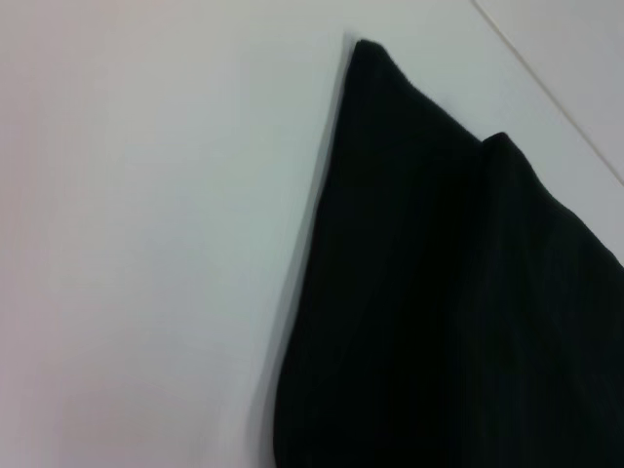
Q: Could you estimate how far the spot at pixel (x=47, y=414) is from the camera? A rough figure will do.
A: 0.14 metres, roughly.
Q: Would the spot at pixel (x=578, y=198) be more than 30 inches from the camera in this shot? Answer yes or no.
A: No
